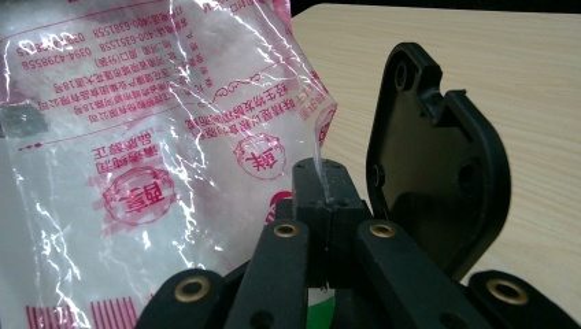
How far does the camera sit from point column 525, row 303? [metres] 0.054 m
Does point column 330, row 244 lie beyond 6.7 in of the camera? no
